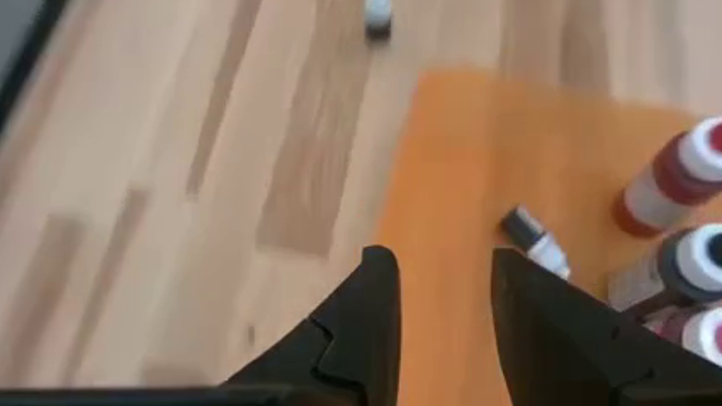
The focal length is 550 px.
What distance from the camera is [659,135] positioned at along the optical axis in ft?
1.157

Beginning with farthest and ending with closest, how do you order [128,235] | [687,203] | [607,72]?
1. [607,72]
2. [128,235]
3. [687,203]

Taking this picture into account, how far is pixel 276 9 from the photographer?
40.7cm

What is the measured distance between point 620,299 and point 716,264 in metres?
0.075

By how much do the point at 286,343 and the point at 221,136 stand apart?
0.318 metres

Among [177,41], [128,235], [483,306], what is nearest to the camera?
[483,306]

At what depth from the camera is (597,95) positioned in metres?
0.366

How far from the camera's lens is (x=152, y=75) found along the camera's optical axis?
39.1 cm

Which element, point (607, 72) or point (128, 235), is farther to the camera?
point (607, 72)

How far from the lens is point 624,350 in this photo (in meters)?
0.065

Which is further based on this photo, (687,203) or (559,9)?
(559,9)

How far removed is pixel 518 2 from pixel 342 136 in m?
0.171

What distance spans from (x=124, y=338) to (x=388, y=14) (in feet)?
0.839

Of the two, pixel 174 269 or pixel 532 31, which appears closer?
pixel 174 269

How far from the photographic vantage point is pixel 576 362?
67 mm

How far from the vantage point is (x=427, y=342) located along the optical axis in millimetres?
314

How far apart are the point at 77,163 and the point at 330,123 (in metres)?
0.166

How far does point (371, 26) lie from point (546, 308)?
0.323 m

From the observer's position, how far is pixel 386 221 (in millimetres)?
342

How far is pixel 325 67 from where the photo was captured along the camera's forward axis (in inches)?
15.20

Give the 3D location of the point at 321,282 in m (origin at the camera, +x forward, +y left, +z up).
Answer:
(0.330, 0.022, -0.047)

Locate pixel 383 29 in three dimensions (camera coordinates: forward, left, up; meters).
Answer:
(0.374, -0.016, 0.119)

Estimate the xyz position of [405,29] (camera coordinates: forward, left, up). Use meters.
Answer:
(0.395, -0.032, 0.126)
